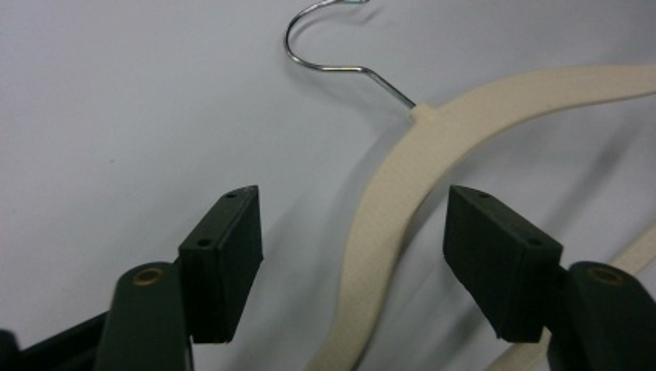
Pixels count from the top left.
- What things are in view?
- A beige clothes hanger with a metal hook, dark gripper jaws, and a whitish surface.
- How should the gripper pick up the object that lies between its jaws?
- Close the jaws gently on the beige arm of the hanger and lift it slowly so it doesn't twist.
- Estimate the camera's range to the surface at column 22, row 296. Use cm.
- ~11.1 cm
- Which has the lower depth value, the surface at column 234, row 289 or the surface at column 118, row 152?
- the surface at column 234, row 289
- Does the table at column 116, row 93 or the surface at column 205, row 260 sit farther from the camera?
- the table at column 116, row 93
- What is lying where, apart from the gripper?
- A beige clothes hanger is lying on a plain whitish surface.
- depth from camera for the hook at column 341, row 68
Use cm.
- ~14.5 cm
